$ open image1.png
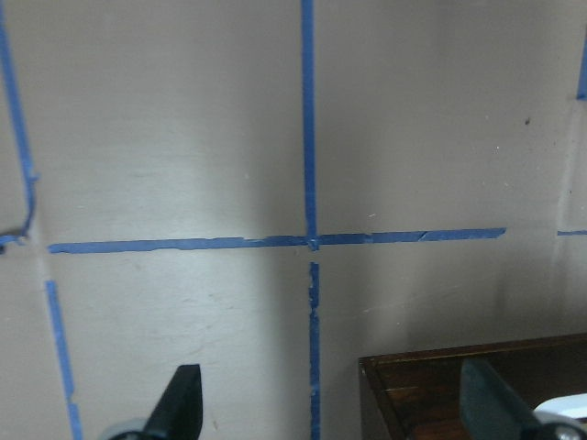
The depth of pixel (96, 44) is 38.1 cm.
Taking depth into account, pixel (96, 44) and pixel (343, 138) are 24.1 cm apart.
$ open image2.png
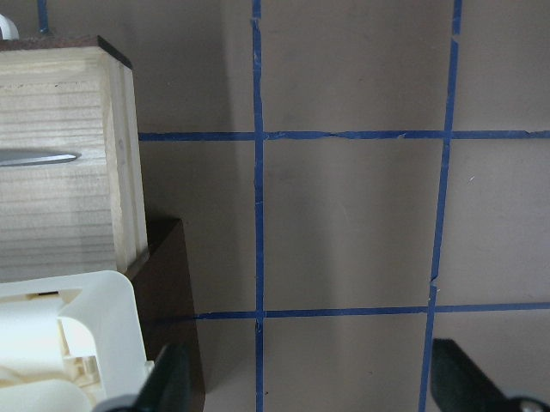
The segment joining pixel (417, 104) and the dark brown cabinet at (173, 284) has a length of 36.1 cm.
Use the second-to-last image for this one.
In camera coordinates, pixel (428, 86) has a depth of 40.3 cm.
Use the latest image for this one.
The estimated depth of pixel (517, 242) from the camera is 53.9 cm.
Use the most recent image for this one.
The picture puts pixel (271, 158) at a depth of 49.8 cm.
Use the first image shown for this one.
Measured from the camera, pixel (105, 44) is 38.2 cm away.
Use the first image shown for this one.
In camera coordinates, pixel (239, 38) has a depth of 38.8 cm.
